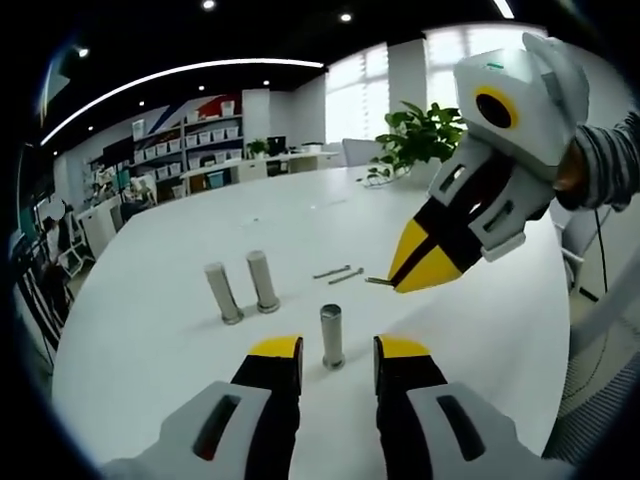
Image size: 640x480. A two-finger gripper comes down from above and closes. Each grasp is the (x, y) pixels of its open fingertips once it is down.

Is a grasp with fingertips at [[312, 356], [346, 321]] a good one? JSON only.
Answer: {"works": true}

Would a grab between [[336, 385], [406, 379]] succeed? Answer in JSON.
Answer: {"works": false, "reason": "misses"}

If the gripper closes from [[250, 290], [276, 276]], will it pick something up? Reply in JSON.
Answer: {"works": true}

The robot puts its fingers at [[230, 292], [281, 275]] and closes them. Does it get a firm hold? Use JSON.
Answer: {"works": false, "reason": "blocked"}

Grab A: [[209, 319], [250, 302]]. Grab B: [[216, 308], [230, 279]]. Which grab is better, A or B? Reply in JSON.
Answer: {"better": "B", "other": "misses"}

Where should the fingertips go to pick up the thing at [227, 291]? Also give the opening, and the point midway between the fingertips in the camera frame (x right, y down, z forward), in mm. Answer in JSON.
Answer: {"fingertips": [[204, 300], [241, 286]], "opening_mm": 41, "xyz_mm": [-107, 47, 182]}

